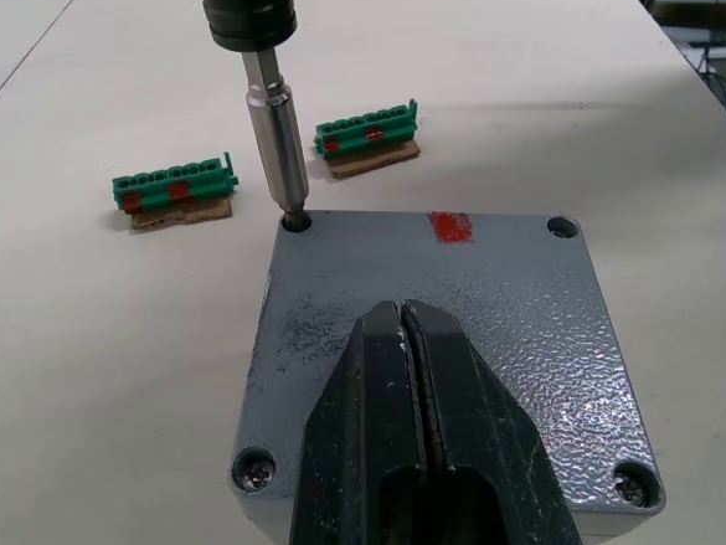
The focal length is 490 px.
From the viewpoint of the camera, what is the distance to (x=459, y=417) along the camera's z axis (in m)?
0.07

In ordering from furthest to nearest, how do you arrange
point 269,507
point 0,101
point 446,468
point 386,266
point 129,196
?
point 0,101 > point 129,196 > point 386,266 > point 269,507 > point 446,468

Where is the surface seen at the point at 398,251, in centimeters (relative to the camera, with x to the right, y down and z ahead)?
(0.9, -0.5, 12.2)

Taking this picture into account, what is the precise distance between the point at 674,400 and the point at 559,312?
0.07 metres

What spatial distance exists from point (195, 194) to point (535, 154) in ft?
0.50

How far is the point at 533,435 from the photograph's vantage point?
0.07m

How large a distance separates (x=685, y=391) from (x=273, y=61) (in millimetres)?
150

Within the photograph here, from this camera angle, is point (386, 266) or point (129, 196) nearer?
point (386, 266)

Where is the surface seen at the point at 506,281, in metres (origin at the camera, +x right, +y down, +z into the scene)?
(0.034, 0.002, 0.117)

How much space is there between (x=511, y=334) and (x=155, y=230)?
149mm

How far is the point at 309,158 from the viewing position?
0.23 metres

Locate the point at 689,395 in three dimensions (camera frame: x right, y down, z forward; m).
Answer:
(0.100, 0.037, 0.147)

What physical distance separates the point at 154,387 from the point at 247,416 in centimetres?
6.8

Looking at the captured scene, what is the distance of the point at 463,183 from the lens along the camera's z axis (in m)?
0.21

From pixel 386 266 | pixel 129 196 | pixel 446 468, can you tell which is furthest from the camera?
pixel 129 196

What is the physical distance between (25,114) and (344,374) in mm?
254

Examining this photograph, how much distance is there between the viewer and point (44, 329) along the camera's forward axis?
162 millimetres

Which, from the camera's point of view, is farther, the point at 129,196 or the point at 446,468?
the point at 129,196

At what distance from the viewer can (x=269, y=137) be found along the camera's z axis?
0.11 m

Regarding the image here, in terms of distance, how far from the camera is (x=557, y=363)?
0.10 meters

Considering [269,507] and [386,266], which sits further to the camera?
[386,266]

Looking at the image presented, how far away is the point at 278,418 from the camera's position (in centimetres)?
9.2

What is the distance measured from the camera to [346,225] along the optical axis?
12.5cm
